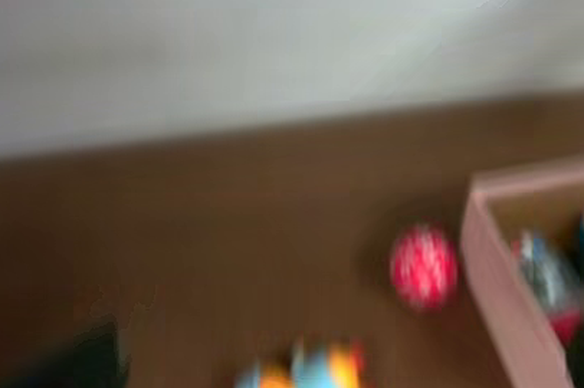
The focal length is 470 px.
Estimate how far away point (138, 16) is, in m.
0.549
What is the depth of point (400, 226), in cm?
53.0
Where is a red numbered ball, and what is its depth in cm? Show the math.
Location: (425, 268)
Opposite edges: (423, 226), (423, 308)
Span in pixels = 308 - 226 = 82 px
True span ~ 7.7 cm
Depth = focal length * true span / span in pixels = 470 * 7.7 / 82 = 44.1 cm
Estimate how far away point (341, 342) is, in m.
0.435
